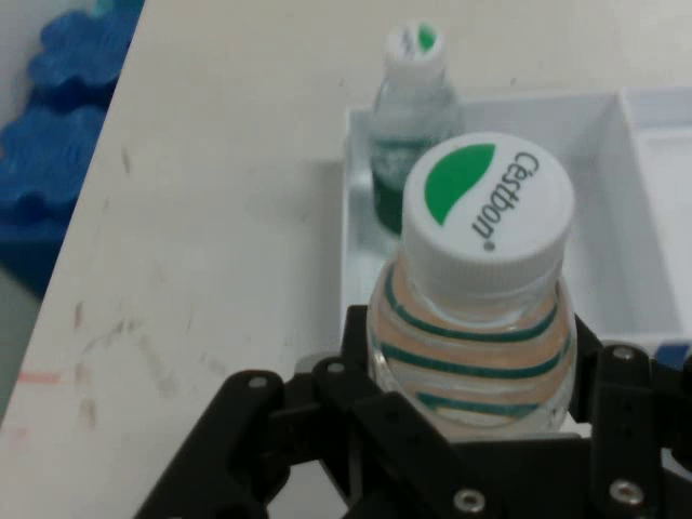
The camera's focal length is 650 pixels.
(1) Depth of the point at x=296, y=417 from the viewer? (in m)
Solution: 0.134 metres.
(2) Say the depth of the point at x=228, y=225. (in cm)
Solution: 52.3 centimetres.
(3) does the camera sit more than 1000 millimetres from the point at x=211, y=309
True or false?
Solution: False.
